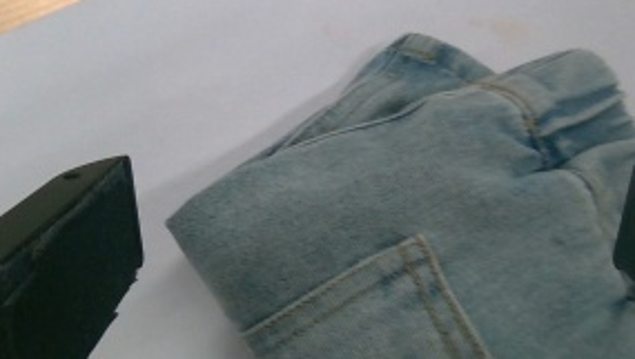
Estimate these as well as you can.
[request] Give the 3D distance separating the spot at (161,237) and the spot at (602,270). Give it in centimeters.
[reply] 15.6 cm
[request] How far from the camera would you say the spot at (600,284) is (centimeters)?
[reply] 15.6 cm
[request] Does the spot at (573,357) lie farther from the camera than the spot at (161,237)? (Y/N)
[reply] N
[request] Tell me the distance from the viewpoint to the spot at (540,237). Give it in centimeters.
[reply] 15.5 cm
